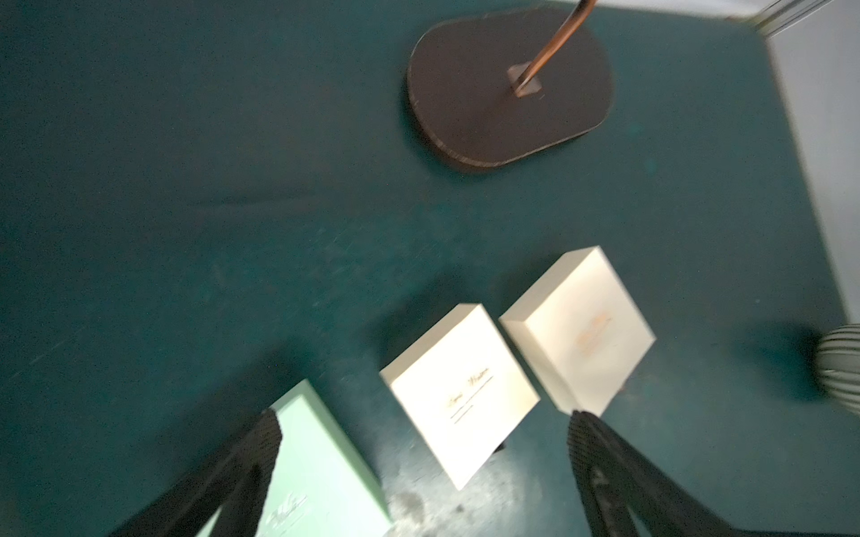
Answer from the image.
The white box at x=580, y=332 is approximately 9.9 cm in width.
